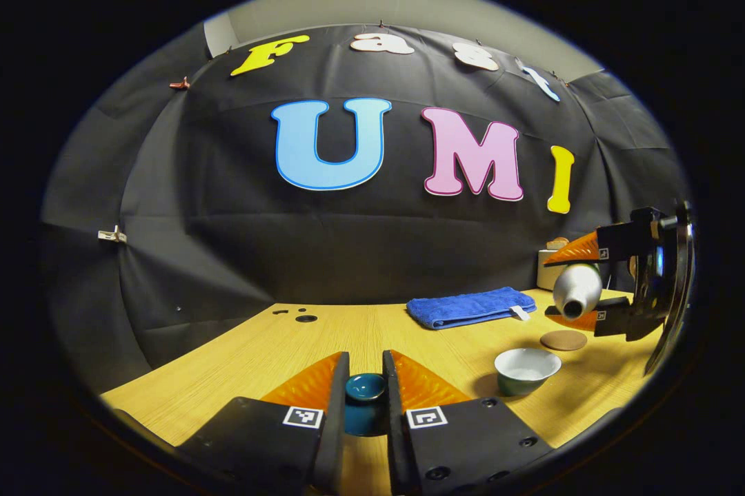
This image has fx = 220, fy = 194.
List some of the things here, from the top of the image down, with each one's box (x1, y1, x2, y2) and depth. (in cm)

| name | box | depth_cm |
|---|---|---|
| blue letter U | [271, 98, 392, 190] | 53.0 |
| pink letter M | [421, 107, 524, 201] | 54.4 |
| blue towel | [407, 287, 537, 329] | 48.9 |

